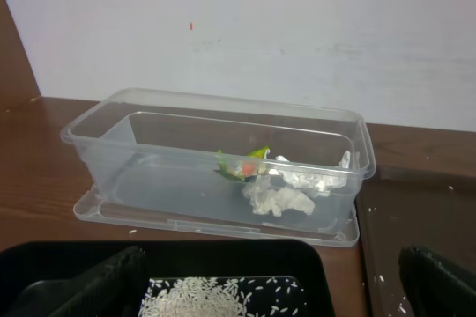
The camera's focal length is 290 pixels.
How much left-right adjustment before the fingers are lined up with the black tray at <36, 264>, in cm?
Answer: 20.7 centimetres left.
How big a vertical shift, in the gripper's frame, aims the gripper at the black tray at <36, 264>, in cm?
Answer: Shift 12.1 centimetres down to line up.
